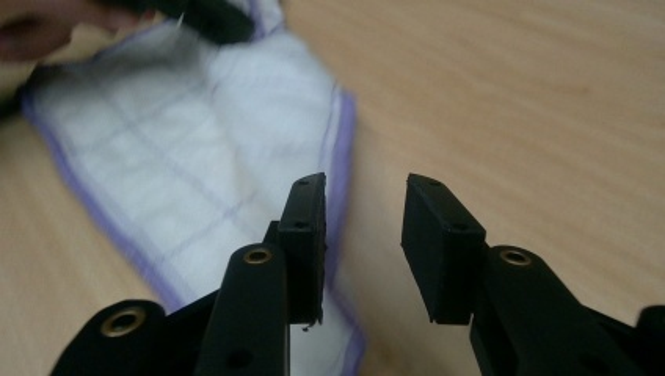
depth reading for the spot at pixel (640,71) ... 8.5 inches
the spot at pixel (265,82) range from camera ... 7.9 inches
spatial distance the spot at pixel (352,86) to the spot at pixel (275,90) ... 2.1 inches
